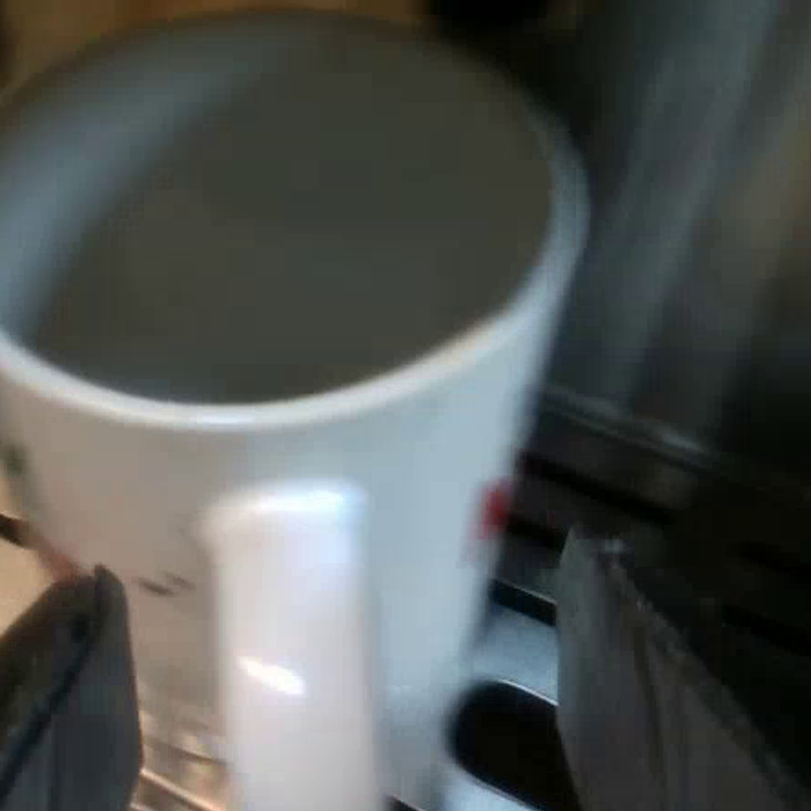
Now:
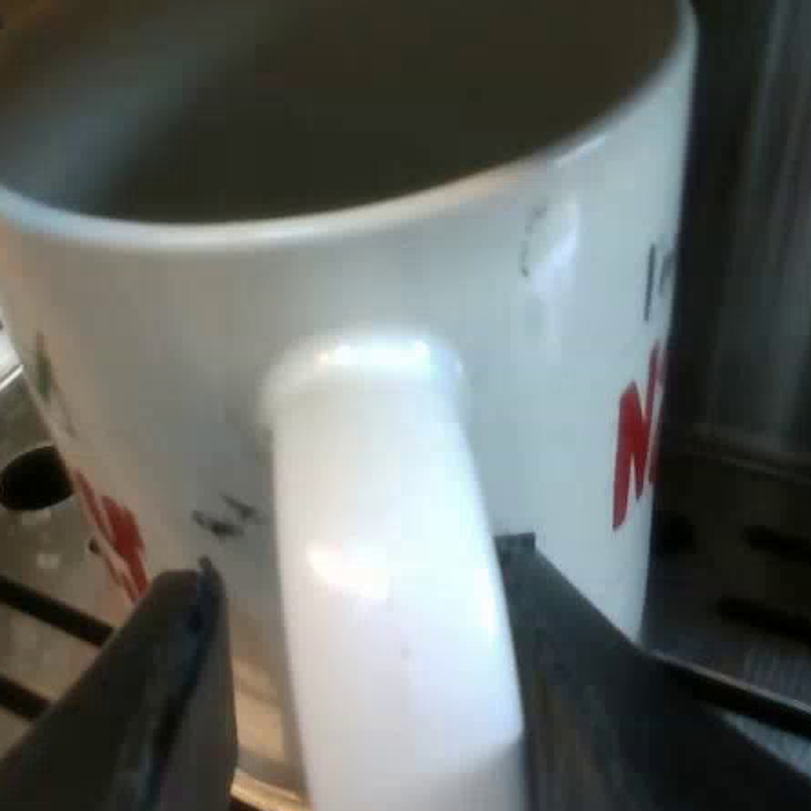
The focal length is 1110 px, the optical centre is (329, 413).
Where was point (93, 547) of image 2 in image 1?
out of view
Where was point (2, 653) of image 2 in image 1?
out of view
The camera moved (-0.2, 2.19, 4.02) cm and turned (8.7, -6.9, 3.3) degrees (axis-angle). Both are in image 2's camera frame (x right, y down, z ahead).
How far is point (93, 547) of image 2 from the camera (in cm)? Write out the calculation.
Same point in image 1: out of view, so can't triangulate
Depth ~ 20.3 cm
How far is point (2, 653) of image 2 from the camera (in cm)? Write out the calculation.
Same point in image 1: out of view, so can't triangulate
Depth ~ 18.7 cm
